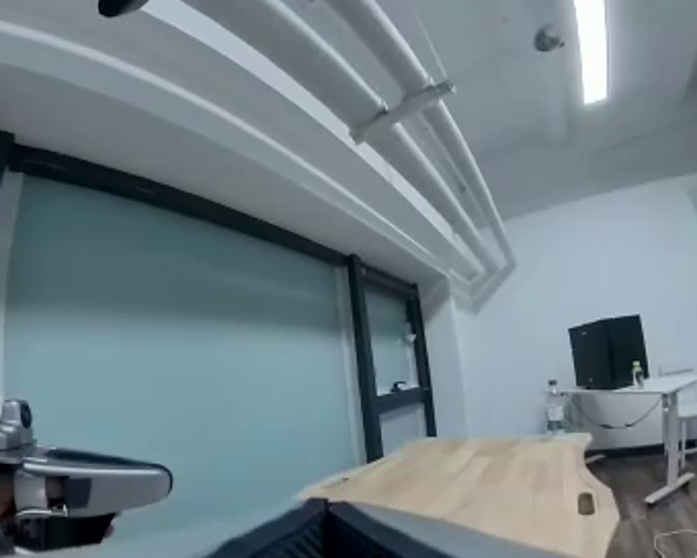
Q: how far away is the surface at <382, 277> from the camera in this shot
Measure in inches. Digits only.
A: 84.8
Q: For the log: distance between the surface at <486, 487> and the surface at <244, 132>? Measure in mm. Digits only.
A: 1312
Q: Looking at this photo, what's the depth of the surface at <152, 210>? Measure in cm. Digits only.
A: 102.9
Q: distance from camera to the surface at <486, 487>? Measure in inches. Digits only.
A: 25.8
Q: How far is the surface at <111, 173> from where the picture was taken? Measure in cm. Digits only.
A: 86.8
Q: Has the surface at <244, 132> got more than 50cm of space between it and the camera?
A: yes
